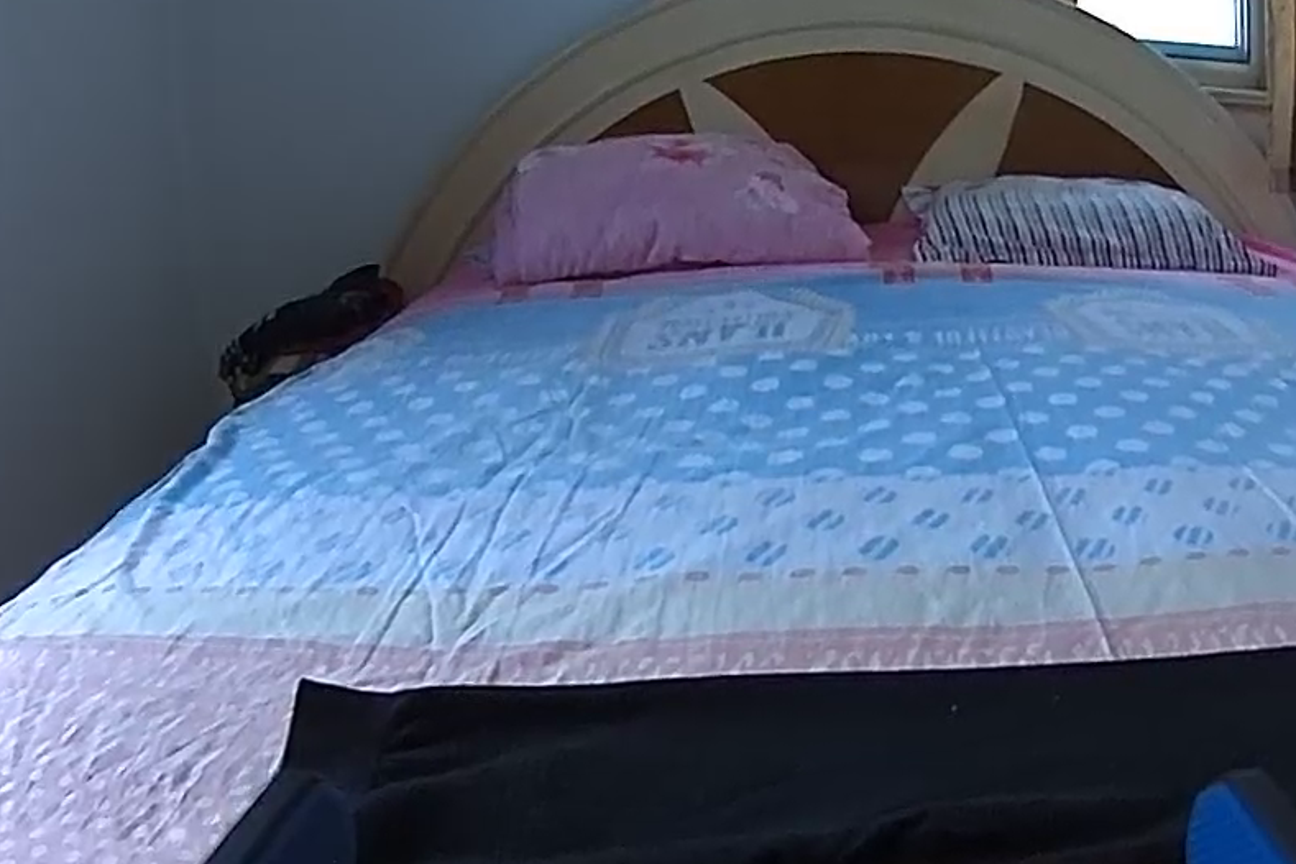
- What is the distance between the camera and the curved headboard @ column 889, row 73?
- Somewhere near 1.84 m.
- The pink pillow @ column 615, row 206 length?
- Around 0.58 m long.
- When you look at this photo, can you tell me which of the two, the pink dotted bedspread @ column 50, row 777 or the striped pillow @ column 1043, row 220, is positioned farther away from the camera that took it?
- That's the striped pillow.
